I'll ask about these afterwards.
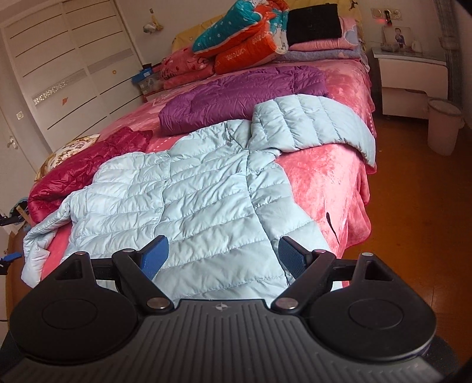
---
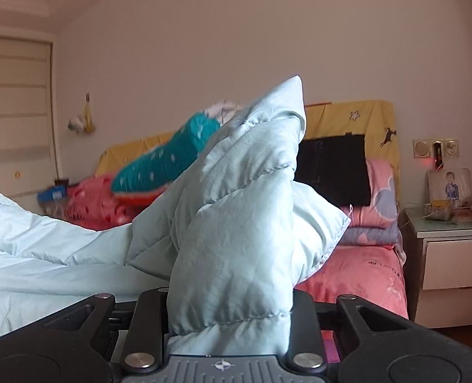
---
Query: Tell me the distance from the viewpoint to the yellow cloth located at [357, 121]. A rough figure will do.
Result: 1.20 m
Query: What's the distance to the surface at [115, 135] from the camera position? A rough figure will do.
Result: 1.98 m
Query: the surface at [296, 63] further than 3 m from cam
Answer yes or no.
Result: no
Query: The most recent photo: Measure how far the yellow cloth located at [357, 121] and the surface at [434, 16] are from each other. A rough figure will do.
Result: 0.76 m
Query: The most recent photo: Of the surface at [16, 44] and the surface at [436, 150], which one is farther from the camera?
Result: the surface at [16, 44]
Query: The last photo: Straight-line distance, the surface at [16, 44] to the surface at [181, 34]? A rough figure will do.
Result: 1.86 m
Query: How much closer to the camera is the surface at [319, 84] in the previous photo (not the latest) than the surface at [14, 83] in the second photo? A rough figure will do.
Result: 1.48 m
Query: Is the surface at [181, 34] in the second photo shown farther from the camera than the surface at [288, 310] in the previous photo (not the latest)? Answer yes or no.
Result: yes
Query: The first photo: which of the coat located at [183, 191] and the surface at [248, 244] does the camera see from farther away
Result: the coat located at [183, 191]
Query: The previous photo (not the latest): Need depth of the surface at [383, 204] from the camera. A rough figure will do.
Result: 0.72 m
